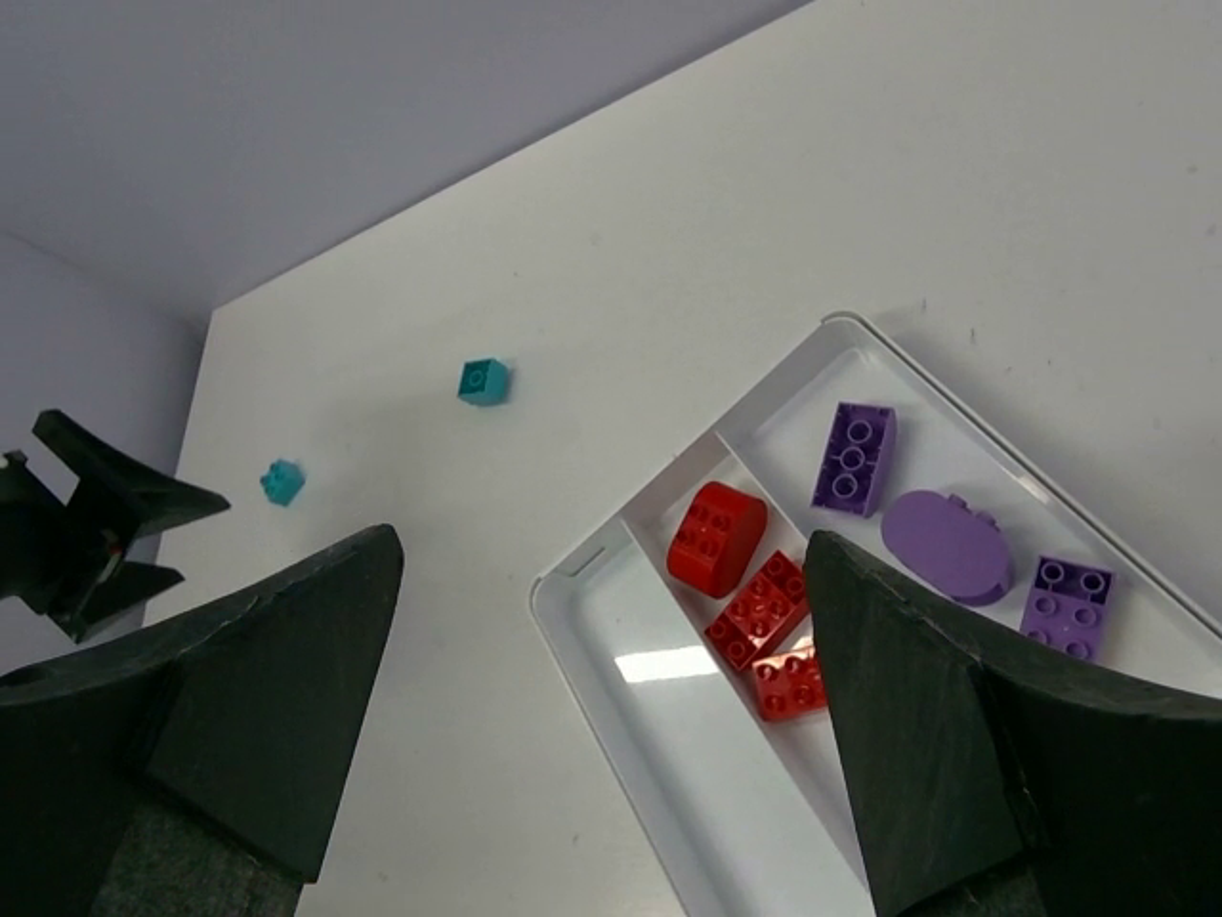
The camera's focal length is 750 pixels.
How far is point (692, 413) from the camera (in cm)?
50.7
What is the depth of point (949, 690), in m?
0.081
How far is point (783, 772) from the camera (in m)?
0.396
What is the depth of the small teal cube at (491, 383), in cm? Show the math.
True size ≈ 3.8 cm
Opposite edges: (461, 383), (508, 383)
Apparent size = 508 - 461 = 47 px
Distance from the camera = focal length × true size / apparent size = 750 × 3.8 / 47 = 60.6 cm
